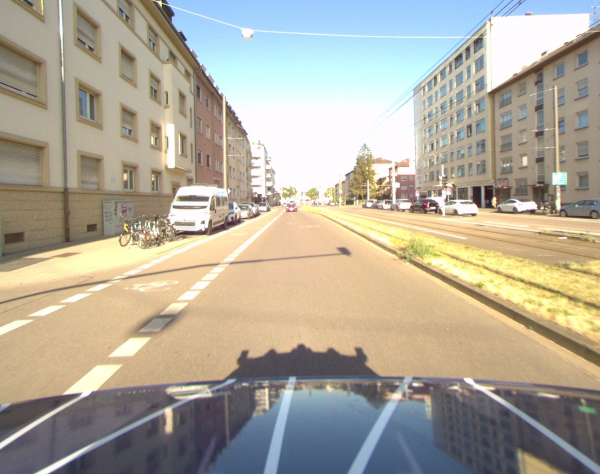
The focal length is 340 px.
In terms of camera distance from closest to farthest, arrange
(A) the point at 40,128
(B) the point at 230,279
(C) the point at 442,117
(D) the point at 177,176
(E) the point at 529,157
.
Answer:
1. (B) the point at 230,279
2. (A) the point at 40,128
3. (D) the point at 177,176
4. (E) the point at 529,157
5. (C) the point at 442,117

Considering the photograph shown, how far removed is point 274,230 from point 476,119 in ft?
137

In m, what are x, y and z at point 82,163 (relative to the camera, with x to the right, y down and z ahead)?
(-9.42, -3.21, 14.41)

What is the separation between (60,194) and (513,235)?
60.1ft

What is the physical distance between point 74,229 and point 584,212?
106ft

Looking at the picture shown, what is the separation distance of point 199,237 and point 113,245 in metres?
4.18

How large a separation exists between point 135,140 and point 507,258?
728 inches

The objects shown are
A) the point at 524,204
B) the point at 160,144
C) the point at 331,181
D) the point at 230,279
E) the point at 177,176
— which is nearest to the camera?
the point at 230,279

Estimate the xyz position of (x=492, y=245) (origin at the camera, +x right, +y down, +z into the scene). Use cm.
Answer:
(657, 24, 1193)

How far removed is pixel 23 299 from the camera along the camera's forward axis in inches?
260

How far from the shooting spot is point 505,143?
42.0 m

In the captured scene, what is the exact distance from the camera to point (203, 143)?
33.0 metres

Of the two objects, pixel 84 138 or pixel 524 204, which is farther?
pixel 524 204

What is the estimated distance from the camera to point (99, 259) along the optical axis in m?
10.4

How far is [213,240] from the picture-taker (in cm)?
1551

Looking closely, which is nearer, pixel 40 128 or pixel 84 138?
pixel 40 128

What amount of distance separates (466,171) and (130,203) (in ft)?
158

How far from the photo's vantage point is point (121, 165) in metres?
17.3

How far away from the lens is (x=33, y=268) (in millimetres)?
9227

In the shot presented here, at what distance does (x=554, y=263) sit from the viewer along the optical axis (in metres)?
8.44

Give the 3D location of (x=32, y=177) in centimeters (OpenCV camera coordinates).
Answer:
(-938, -209, 1166)

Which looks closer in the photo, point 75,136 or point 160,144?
point 75,136

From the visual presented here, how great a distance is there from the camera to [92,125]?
14577mm
